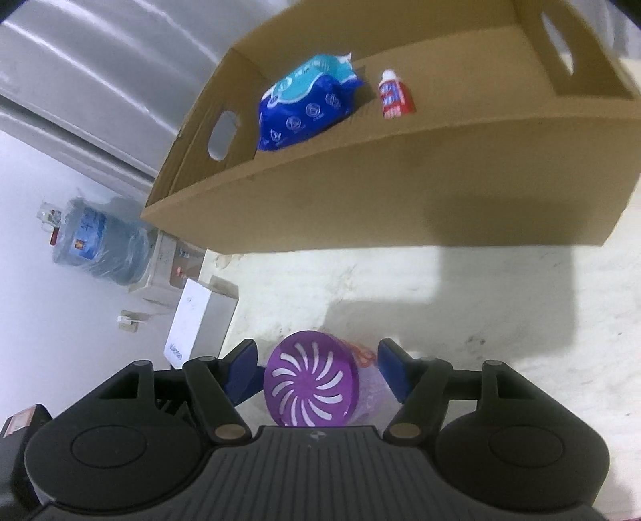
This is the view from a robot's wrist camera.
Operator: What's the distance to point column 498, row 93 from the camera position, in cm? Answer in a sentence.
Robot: I'd say 19.3 cm.
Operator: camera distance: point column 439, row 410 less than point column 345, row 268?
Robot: yes
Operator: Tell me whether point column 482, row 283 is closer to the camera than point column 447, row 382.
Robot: no
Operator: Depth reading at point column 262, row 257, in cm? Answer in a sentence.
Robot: That's 30.9 cm.
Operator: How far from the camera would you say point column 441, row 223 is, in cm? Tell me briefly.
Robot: Close to 16.9 cm.
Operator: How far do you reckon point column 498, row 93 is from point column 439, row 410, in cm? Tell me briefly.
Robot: roughly 26.0 cm
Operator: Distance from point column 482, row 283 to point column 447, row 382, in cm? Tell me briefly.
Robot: Best guess: 11.9 cm.
